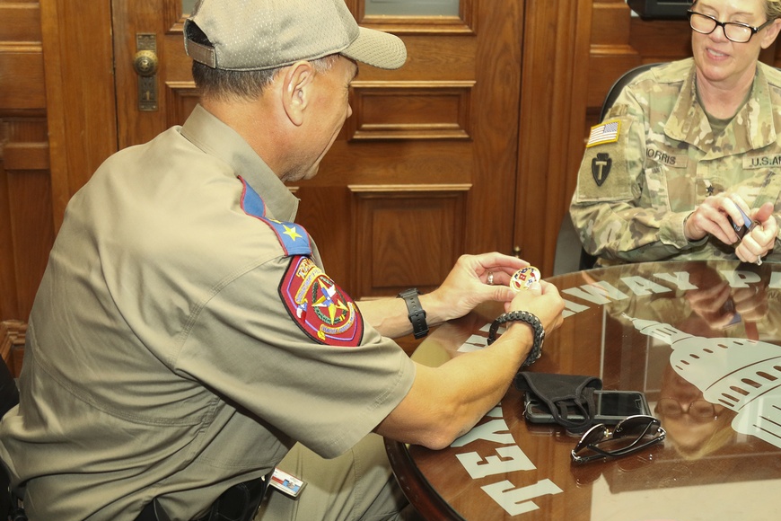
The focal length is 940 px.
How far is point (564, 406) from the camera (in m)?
1.364
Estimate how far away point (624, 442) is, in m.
1.279
